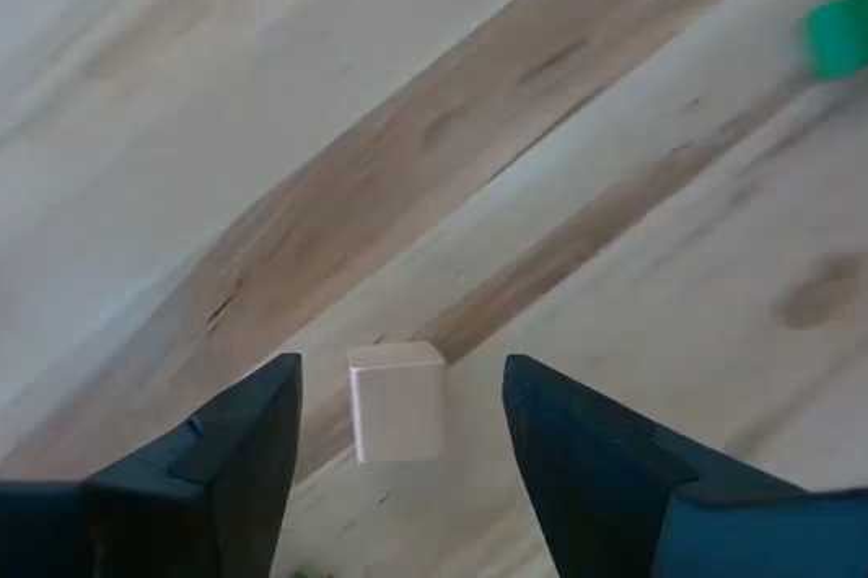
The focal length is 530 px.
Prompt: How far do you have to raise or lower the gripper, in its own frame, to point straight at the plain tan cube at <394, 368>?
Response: Shift 0.026 meters down.

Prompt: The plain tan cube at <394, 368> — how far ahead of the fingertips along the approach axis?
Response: 0.054 meters ahead.

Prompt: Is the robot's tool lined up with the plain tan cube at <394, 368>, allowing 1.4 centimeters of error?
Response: nope

